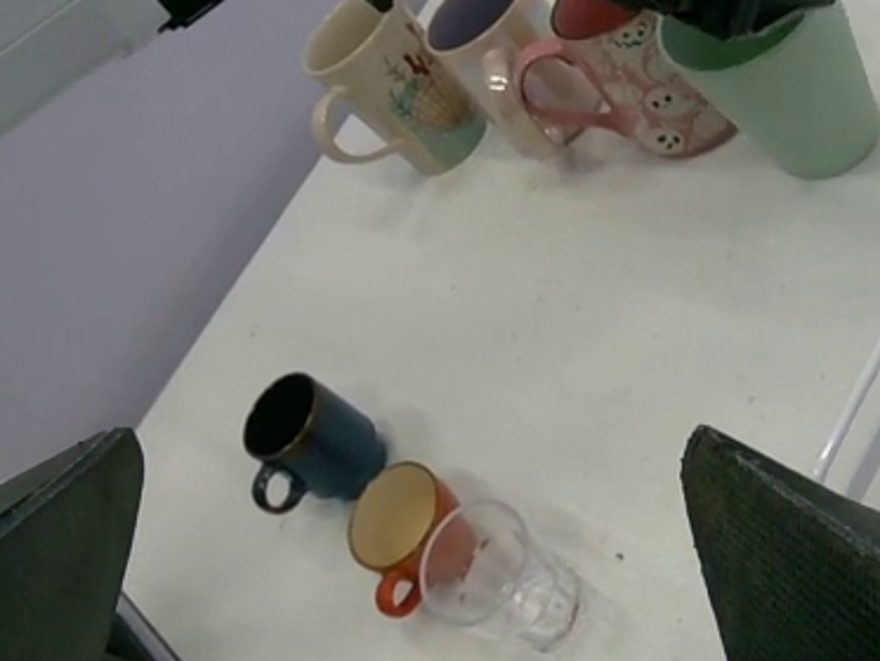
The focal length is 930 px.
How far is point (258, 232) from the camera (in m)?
0.941
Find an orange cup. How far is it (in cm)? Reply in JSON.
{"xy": [392, 520], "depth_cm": 51.9}
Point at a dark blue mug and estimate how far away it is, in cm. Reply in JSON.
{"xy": [310, 437], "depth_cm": 57.2}
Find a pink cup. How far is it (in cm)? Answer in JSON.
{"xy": [649, 107], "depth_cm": 57.3}
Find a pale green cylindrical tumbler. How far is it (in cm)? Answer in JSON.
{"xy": [791, 88], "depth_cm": 46.8}
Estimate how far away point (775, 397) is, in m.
0.473
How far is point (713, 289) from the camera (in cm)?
53.4
